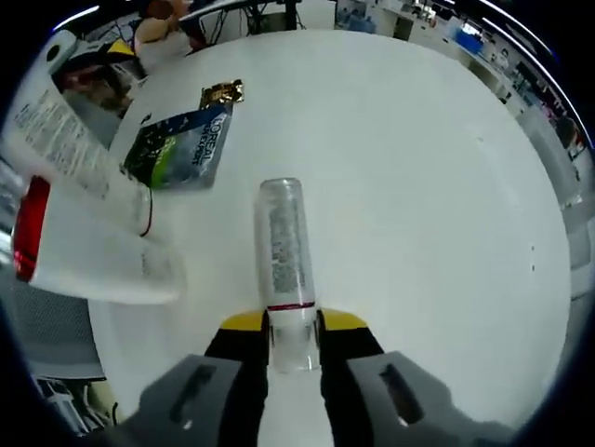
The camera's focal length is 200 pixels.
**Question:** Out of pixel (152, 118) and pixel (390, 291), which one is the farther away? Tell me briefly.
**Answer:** Looks like pixel (152, 118).

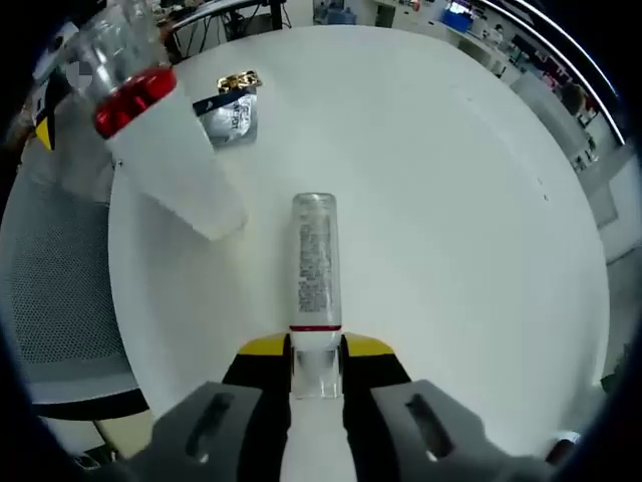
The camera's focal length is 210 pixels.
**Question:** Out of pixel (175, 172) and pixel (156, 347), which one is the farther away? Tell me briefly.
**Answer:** Looks like pixel (156, 347).

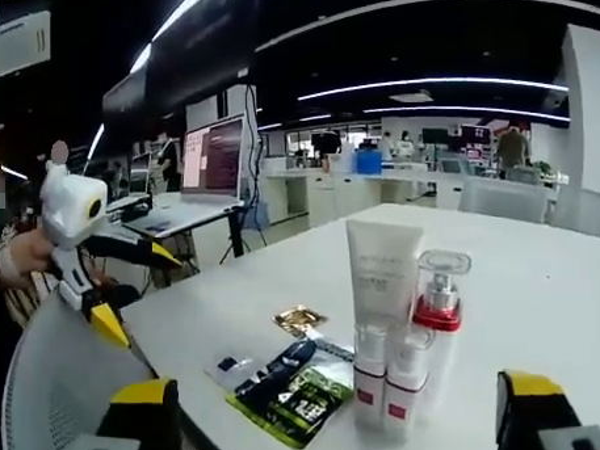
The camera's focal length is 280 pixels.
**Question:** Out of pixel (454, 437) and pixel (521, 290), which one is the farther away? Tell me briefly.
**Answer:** Looks like pixel (521, 290).

